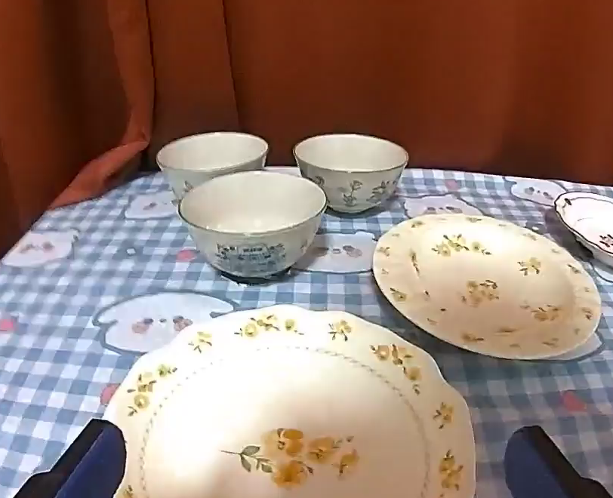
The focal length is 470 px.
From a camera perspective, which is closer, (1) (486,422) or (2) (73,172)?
(1) (486,422)

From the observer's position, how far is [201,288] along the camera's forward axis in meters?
0.414

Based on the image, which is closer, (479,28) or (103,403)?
(103,403)

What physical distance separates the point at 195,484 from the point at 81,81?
1.955ft

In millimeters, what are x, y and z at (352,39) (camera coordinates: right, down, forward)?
(58, -268, 549)

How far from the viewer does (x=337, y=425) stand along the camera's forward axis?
0.917ft

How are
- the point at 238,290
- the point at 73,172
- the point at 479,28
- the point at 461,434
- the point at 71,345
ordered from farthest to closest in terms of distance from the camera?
the point at 73,172 → the point at 479,28 → the point at 238,290 → the point at 71,345 → the point at 461,434

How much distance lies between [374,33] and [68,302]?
1.542ft

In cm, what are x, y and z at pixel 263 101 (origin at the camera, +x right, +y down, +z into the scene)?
(-5.7, -19.8, 59.9)

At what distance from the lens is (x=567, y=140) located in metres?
0.607

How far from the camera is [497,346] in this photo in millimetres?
303

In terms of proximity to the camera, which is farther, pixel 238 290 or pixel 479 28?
pixel 479 28

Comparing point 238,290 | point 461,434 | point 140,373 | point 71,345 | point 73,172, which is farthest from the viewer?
point 73,172

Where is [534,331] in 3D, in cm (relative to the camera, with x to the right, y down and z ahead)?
(18.1, 6.3, 33.3)

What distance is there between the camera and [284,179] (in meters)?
0.447

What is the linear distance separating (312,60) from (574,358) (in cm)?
45.8

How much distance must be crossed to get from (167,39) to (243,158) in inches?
7.24

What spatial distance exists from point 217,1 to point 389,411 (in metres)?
0.492

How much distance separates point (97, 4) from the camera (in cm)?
53.3

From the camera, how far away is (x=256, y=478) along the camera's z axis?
0.809 feet

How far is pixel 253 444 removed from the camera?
0.267 m

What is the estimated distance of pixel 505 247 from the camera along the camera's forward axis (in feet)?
1.446

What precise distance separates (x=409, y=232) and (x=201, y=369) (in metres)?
0.237
